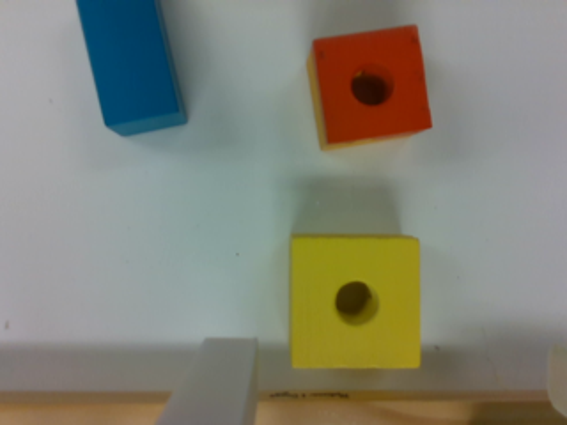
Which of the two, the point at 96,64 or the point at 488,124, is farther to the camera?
the point at 488,124

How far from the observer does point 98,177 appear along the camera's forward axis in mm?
235

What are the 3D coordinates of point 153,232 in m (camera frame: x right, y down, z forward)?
(-0.057, 0.009, 0.236)

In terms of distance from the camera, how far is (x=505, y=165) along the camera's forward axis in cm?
24.0

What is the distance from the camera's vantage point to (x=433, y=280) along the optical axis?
24.0cm

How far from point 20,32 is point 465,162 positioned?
0.652ft

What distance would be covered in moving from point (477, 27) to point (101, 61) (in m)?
0.158

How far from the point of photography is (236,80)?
0.236 m

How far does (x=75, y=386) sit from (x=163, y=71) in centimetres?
13.9

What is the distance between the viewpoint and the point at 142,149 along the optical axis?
0.235 meters

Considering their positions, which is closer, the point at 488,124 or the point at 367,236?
the point at 367,236

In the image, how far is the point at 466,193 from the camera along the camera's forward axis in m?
0.240

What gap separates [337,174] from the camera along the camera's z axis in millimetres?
238

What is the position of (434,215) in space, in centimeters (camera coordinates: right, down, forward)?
(6.6, 0.2, 24.0)

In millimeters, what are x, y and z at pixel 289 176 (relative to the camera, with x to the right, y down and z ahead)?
(2, -15, 237)

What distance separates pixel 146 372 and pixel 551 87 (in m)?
0.216

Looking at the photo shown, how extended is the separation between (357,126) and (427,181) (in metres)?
0.051

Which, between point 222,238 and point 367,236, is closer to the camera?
point 367,236

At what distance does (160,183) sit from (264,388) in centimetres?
10.1

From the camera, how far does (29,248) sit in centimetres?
23.4

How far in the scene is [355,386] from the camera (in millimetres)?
240
